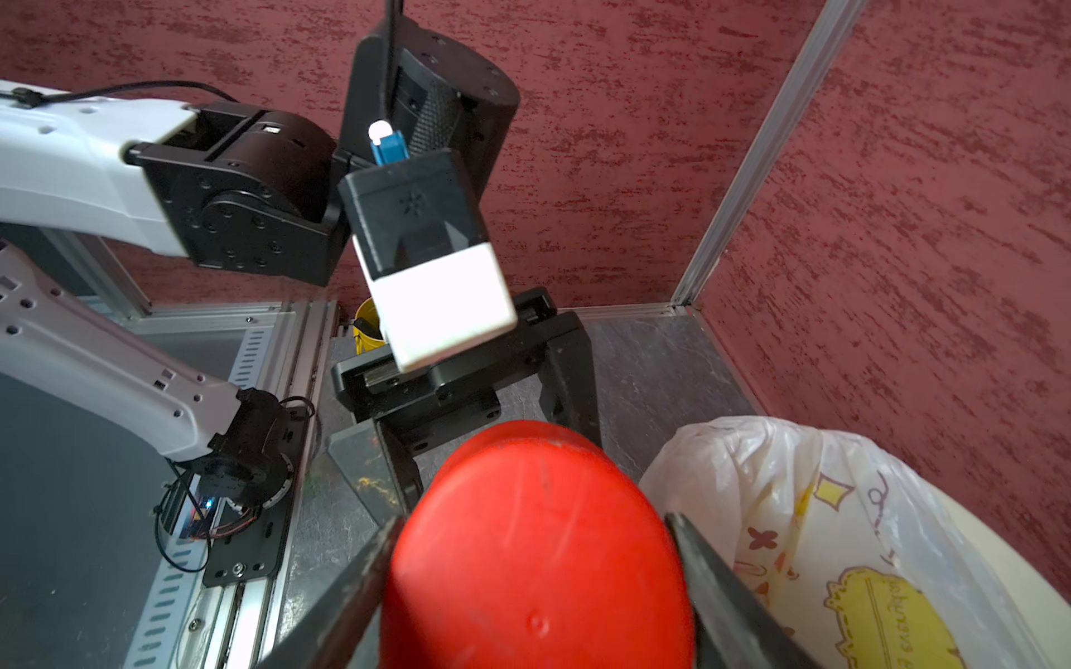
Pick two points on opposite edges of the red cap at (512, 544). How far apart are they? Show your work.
Real span ~ 5.6 cm
Opposite edges: (397, 544), (673, 544)
Apparent span = 673 - 397 = 276 px
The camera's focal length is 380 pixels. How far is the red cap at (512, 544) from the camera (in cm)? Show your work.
Distance = focal length * real span / apparent span = 380 * 5.6 / 276 = 7.7 cm
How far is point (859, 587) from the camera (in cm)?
26.1
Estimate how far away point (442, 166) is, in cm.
11.5
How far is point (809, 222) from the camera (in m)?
0.58
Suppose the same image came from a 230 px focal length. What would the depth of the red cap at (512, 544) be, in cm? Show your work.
Distance = focal length * real span / apparent span = 230 * 5.6 / 276 = 4.7 cm
